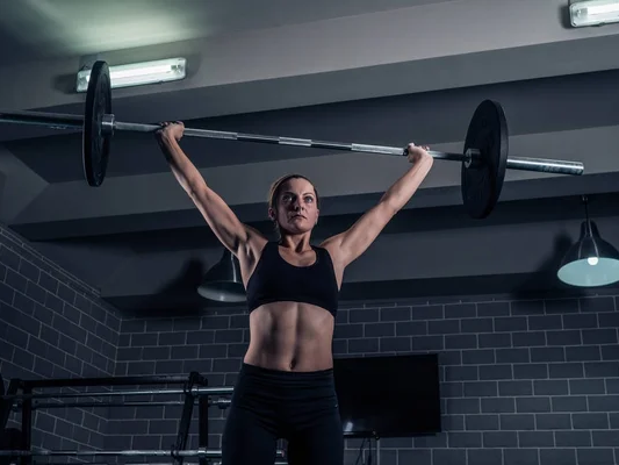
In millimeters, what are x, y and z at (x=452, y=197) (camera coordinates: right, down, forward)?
(759, -188, 4473)

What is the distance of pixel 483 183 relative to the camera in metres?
2.73

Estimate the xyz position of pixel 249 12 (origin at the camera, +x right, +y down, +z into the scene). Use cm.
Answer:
(-25, -91, 347)

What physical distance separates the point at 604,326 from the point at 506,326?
614 millimetres

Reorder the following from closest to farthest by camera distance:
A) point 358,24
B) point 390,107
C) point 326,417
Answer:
1. point 326,417
2. point 358,24
3. point 390,107

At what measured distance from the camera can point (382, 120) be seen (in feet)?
14.1

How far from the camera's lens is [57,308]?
18.2 feet

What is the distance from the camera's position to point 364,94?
3583mm

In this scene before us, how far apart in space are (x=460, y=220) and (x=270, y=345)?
337 centimetres

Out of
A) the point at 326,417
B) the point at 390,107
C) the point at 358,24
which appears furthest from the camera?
the point at 390,107

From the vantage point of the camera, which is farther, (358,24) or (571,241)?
(571,241)

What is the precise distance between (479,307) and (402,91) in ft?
8.43

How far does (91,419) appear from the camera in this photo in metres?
5.85

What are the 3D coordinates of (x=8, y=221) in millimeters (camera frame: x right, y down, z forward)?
(-1823, -67, 5075)

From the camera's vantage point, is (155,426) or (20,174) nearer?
(20,174)

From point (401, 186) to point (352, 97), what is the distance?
3.73 ft

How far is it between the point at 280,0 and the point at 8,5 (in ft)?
3.69

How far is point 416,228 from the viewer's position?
17.9ft

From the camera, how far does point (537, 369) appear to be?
547cm

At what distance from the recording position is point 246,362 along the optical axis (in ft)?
7.05

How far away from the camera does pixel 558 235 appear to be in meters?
5.33

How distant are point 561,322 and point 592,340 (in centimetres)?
22

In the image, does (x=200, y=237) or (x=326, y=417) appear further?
(x=200, y=237)
